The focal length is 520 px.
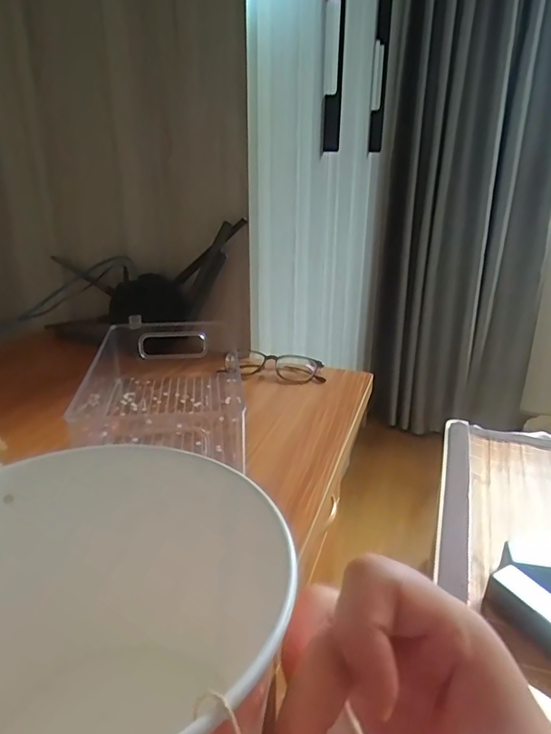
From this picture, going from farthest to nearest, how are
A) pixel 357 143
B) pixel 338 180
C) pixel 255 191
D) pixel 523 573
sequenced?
pixel 357 143 > pixel 338 180 > pixel 523 573 > pixel 255 191

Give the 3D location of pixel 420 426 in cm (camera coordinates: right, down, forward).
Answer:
(67.3, 27.5, 239.6)

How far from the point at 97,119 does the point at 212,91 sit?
187 millimetres

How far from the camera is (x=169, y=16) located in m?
0.608

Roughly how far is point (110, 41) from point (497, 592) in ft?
2.978

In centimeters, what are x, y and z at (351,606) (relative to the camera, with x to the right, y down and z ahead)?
(2.5, 7.8, 16.9)

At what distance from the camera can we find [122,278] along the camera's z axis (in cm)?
73.7

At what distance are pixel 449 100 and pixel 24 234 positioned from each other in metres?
1.339

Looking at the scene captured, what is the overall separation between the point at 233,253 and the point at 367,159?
0.777m

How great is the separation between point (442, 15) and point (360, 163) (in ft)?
1.962

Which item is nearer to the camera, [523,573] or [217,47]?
[217,47]

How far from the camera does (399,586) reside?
17.1cm

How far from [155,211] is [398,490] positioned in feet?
3.886

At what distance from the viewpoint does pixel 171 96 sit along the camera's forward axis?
631mm

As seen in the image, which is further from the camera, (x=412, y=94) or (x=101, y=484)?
(x=412, y=94)

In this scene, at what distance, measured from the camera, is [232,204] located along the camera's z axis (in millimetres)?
671

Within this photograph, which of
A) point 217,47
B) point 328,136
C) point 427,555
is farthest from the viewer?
point 427,555

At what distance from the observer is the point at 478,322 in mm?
2201

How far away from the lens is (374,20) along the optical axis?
1.160m

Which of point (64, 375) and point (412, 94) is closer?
point (64, 375)

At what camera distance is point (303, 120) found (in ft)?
2.738

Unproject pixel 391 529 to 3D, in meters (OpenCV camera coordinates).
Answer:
(0.337, 0.471, 1.498)

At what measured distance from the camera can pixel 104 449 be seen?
0.870 ft
